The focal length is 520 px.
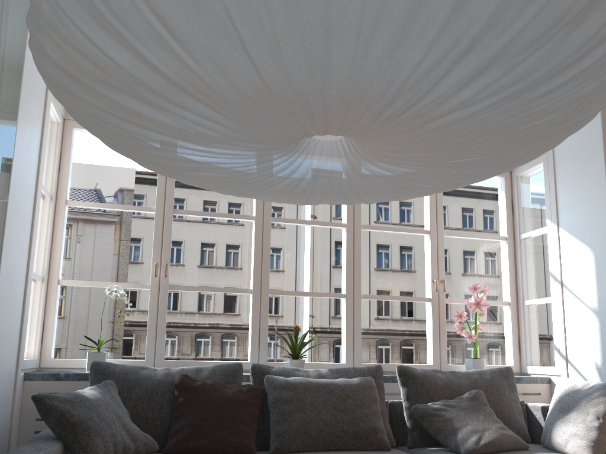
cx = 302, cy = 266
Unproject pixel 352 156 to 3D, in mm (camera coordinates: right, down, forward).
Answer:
(139, -309, 1475)

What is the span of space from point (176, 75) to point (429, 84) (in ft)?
1.62

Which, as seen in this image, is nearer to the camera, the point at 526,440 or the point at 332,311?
the point at 526,440

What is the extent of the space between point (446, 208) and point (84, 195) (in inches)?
1544

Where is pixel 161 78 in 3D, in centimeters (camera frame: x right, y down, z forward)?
(-29, -38, 106)

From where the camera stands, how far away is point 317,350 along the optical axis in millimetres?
53781

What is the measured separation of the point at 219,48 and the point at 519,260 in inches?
148

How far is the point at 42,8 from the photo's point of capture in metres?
1.01

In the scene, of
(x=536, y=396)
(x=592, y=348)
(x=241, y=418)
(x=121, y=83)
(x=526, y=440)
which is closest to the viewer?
(x=121, y=83)

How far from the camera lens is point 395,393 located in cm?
381

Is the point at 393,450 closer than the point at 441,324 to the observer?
Yes

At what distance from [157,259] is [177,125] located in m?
2.44

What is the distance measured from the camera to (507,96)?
1.07 m

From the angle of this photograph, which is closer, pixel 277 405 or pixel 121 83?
pixel 121 83

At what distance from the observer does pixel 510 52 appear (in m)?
0.96

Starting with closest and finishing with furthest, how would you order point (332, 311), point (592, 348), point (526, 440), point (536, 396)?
1. point (526, 440)
2. point (592, 348)
3. point (536, 396)
4. point (332, 311)

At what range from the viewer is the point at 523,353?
13.4ft

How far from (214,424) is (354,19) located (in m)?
2.19

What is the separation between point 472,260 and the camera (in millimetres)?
51666

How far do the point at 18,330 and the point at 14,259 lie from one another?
403mm

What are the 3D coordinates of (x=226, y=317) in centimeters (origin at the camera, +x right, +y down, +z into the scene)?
(-848, 570, 5792)

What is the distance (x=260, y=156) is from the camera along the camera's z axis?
138cm

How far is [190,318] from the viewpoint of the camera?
2288 inches
